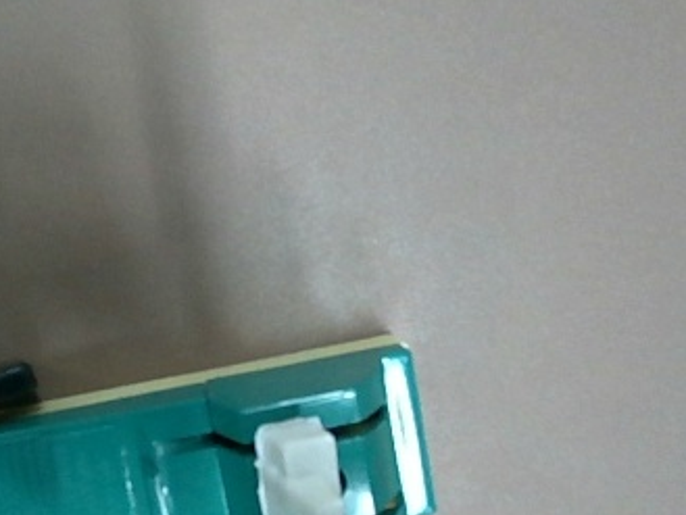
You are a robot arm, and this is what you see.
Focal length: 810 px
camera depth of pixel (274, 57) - 219 millimetres
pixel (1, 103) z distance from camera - 206 millimetres
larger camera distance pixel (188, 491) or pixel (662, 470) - pixel (662, 470)
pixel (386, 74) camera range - 225 millimetres
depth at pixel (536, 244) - 235 millimetres
